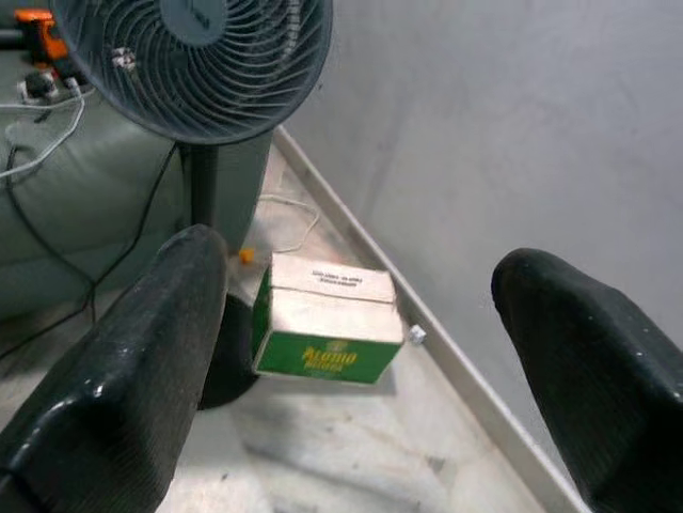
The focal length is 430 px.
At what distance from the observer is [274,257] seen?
90.7 cm

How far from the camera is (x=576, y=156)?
2.302 ft

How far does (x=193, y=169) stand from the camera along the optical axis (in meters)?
0.63

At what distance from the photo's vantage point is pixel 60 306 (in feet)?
2.90

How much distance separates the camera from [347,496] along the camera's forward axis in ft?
2.62

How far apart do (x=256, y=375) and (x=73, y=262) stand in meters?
0.41

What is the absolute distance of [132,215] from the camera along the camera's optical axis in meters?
0.70

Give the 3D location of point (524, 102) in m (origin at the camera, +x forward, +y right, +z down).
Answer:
(0.757, 0.320, -0.265)

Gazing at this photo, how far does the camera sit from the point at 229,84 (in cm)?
42.7

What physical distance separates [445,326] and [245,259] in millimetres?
519

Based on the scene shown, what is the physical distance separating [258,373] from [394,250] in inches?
17.82

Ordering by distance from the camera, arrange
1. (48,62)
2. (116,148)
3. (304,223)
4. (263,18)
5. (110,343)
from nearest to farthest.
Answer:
1. (110,343)
2. (263,18)
3. (116,148)
4. (48,62)
5. (304,223)

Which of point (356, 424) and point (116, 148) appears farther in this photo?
point (356, 424)

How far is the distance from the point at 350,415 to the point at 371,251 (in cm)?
44.0

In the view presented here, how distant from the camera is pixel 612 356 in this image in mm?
64

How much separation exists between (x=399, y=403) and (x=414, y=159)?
54.5cm

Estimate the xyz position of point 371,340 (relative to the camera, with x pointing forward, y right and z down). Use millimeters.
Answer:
(851, 58, 170)

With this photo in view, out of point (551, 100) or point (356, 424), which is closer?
point (551, 100)

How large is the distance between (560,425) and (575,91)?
74.9 cm

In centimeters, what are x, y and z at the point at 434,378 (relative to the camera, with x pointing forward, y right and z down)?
(101.3, 21.7, 29.3)

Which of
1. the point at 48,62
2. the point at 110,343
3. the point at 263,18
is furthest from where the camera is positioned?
the point at 48,62

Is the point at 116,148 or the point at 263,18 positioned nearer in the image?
the point at 263,18

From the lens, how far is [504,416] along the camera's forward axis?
90.4 cm
